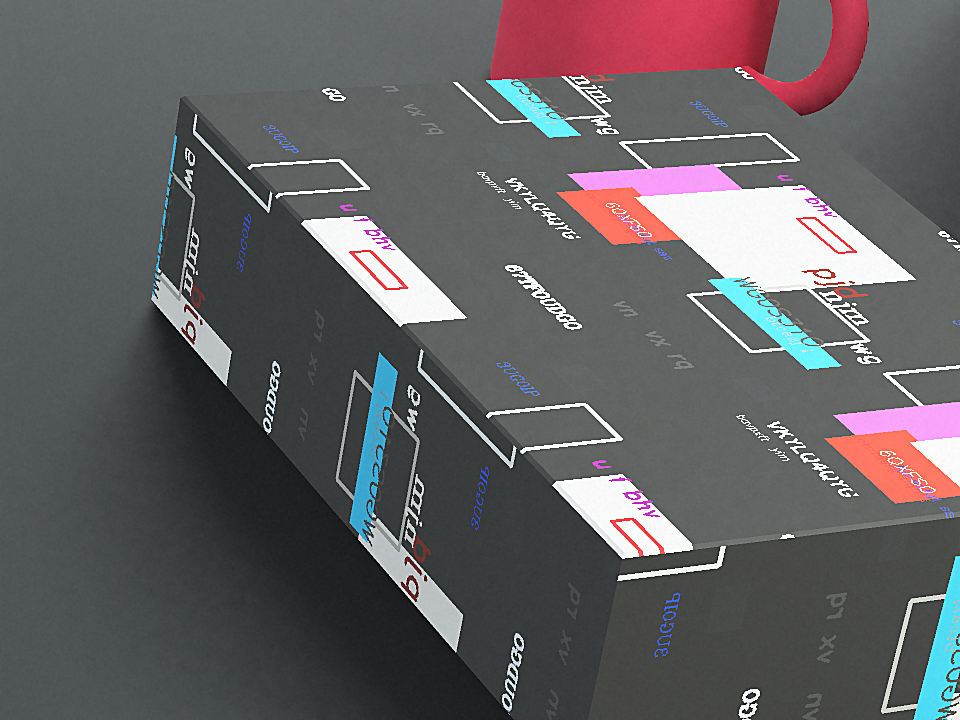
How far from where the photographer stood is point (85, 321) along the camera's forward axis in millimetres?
924

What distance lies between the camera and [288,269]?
2.854ft

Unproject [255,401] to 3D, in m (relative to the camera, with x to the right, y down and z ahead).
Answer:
(-0.053, 0.010, 0.891)

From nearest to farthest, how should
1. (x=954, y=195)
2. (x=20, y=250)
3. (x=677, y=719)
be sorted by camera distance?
(x=677, y=719), (x=20, y=250), (x=954, y=195)

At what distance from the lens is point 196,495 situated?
2.811ft

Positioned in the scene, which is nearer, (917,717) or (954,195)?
(917,717)

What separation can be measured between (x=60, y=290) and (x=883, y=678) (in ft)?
0.810

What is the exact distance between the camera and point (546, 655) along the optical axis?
30.67 inches

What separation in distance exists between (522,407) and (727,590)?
2.48 inches

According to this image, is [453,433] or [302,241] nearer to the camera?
[453,433]

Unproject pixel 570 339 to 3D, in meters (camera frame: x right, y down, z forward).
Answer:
(0.020, -0.004, 0.831)

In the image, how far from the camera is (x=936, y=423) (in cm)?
82.4

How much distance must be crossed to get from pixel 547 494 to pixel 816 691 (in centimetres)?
7.4

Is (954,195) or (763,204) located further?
(954,195)

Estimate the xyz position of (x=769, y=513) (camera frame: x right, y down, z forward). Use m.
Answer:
(0.059, 0.031, 0.775)

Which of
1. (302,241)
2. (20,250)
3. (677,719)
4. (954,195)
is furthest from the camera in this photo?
(954,195)

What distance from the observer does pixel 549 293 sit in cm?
85.0

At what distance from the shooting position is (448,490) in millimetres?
811

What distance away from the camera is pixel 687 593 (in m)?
0.762

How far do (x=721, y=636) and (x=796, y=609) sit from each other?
0.059 feet

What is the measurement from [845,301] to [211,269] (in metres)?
0.152

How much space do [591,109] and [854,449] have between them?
17.2 cm

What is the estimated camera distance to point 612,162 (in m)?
0.921
